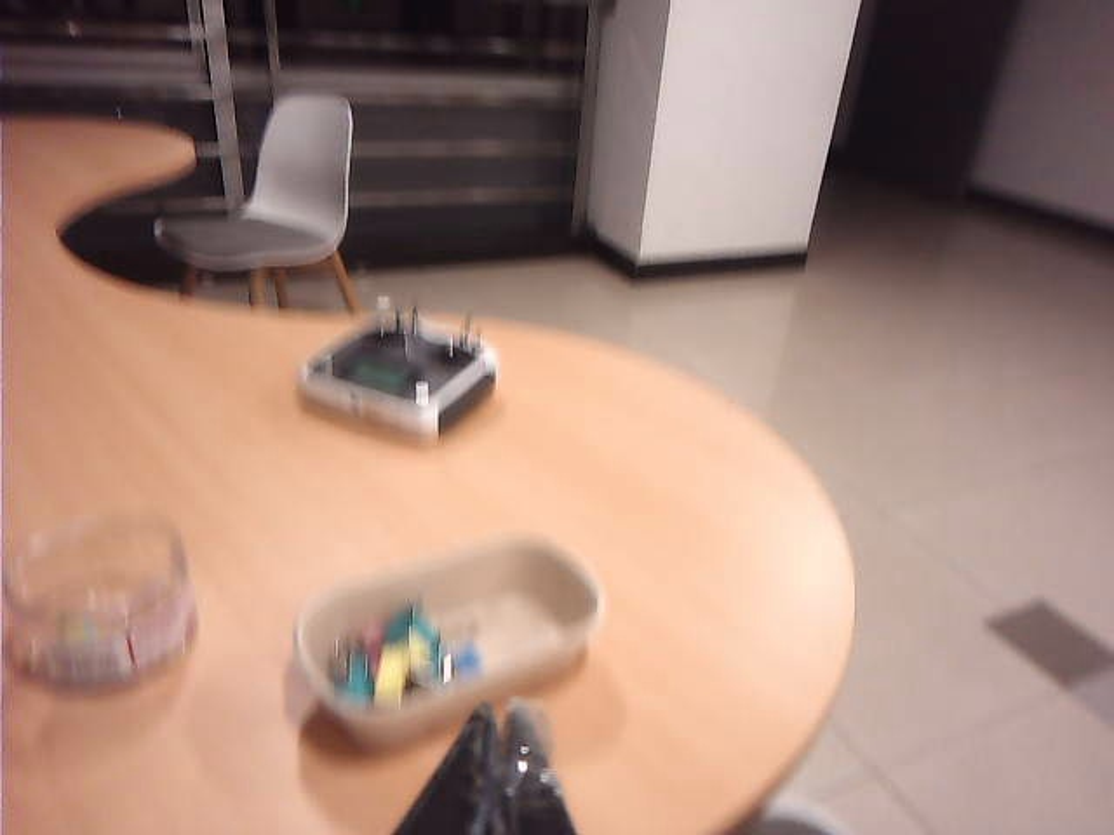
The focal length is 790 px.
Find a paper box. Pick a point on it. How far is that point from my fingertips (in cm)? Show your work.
Where the fingertips would meet: at (493, 722), depth ≈ 9.6 cm
Paper box: at (448, 635), depth ≈ 54.1 cm
Forward = object depth - fingertip depth = 54.1 - 9.6 = 44.5 cm
Right of the fingertips ≈ -7.2 cm
Down from the fingertips ≈ 11.4 cm
Total distance = √(forward² + right² + down²) = √(44.5² + (-7.2)² + 11.4²) = 46.5 cm
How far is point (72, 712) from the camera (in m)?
0.47
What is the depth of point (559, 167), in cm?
389.5
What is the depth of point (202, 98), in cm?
326.8
